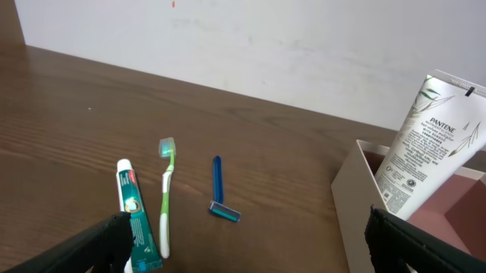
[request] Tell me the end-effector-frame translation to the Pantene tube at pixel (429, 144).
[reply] 7.0 inches to the right, 1.5 inches down, 5.4 inches forward.
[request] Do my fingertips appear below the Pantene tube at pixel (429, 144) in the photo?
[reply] Yes.
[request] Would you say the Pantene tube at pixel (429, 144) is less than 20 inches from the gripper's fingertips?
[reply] Yes.
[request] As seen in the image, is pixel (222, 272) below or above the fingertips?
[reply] Below.
